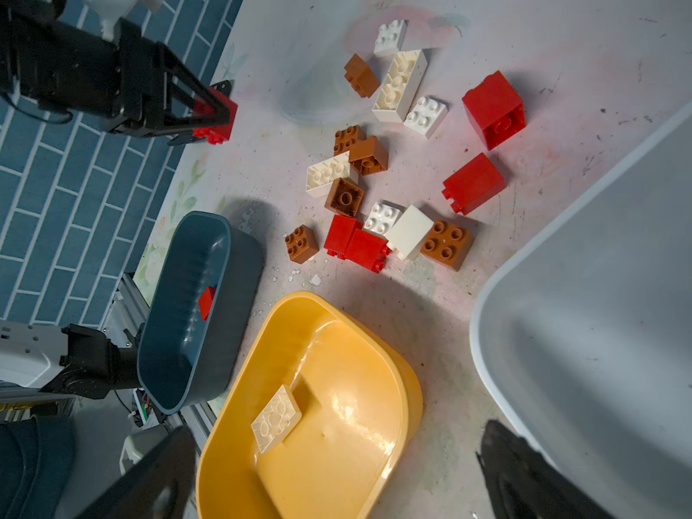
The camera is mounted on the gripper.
If you walked around to the far side and faced the camera, would the cream-white oblong lego near (280, 415) be on your right or left relative to the brown brick near (448, 242)?
Answer: Right.
Would moving the gripper leftward in the image take it from the small white lego near (427, 114) toward the cream-white oblong lego near (280, 415)?
Answer: Yes.
A caption banner slides in from one edge of the photo. From which edge, top or bottom, must it come to cover the small white lego near (427, 114) before the brown brick near (448, 242)?
Answer: Top.
